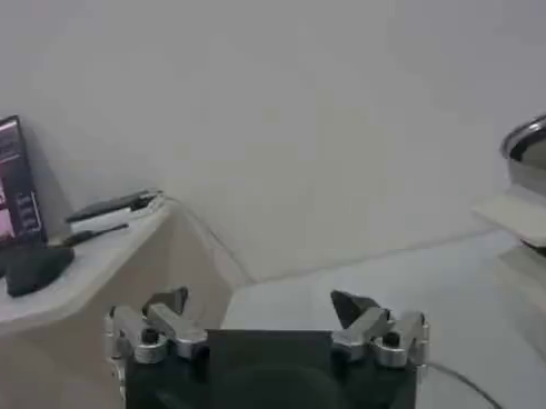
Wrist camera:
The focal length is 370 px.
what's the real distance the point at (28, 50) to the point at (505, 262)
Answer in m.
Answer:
0.789 metres
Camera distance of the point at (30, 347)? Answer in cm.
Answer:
84.5 centimetres
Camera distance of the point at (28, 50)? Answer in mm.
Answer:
631 millimetres
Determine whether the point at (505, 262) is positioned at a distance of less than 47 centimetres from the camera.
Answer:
yes
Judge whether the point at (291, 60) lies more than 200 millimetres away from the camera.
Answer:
yes
